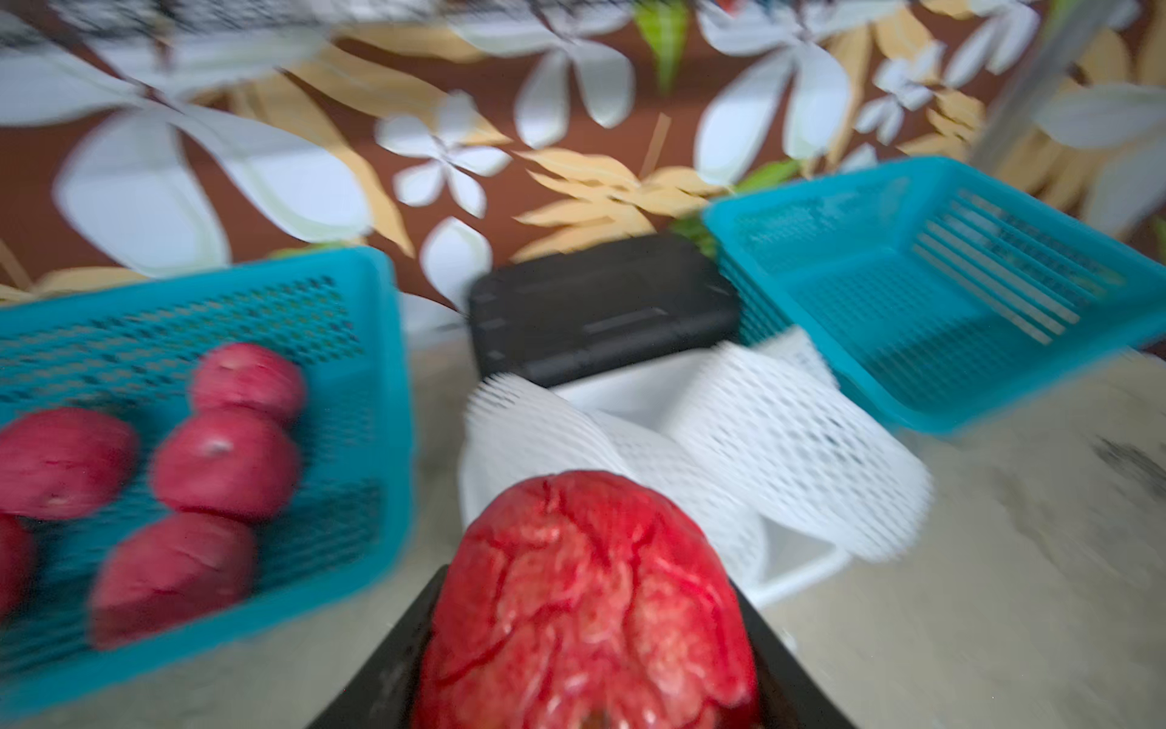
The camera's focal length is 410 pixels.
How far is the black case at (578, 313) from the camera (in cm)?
38.0
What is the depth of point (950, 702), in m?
0.255
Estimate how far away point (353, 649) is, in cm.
26.0
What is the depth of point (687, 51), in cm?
34.9
